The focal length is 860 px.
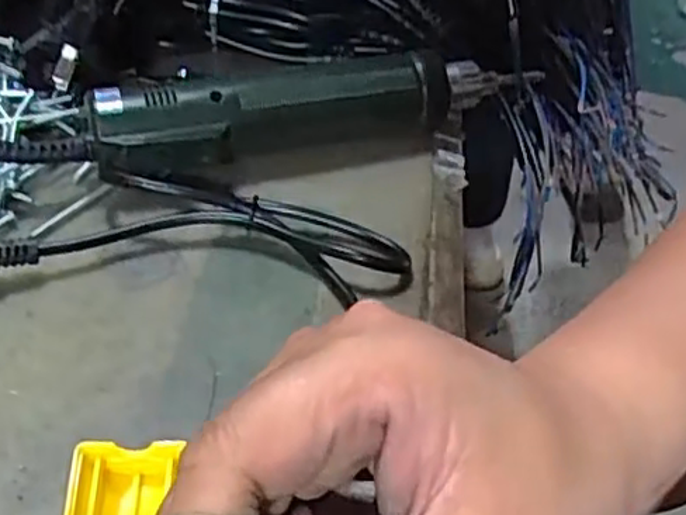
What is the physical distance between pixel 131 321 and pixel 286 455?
0.680ft

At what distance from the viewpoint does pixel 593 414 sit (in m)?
0.211

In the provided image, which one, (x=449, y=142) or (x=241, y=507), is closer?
(x=241, y=507)

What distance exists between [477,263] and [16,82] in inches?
46.77

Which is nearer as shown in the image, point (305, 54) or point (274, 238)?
point (274, 238)

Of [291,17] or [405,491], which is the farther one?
[291,17]

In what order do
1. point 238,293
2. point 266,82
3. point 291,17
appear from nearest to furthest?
point 238,293
point 266,82
point 291,17

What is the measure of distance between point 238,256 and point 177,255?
0.089 ft

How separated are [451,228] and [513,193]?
1.128 m

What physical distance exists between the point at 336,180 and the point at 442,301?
0.098 meters

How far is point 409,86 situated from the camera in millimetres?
439

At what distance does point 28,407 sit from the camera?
1.025ft

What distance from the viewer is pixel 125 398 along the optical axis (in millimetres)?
319

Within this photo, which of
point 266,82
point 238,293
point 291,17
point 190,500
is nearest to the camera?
point 190,500

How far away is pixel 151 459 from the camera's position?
25.3 centimetres

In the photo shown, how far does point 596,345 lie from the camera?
0.245m

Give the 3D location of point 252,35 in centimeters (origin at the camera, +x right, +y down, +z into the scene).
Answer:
(-5.4, -13.2, 51.1)

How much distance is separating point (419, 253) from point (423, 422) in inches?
8.95

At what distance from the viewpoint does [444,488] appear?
16.8cm

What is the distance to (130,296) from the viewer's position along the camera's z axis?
0.361 metres

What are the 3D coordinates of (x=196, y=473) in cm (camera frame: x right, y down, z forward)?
(-2.7, 3.9, 15.5)

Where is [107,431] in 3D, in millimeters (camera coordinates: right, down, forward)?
(-85, 63, 307)

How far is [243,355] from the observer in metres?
0.338
